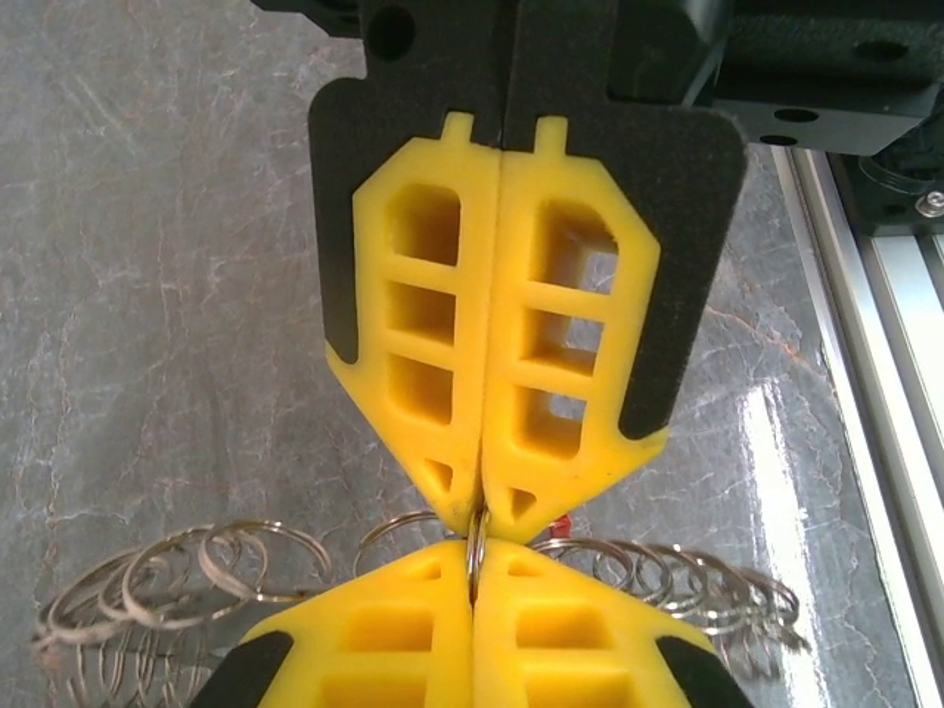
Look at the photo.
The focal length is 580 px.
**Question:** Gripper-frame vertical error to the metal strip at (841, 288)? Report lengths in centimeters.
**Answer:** 2.6 centimeters down

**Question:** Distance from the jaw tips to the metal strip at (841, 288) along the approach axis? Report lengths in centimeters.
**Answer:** 21.6 centimeters

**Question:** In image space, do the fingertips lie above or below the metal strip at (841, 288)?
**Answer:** Below

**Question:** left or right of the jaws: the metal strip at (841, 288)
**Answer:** Right

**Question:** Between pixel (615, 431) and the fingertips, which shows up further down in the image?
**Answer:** The fingertips

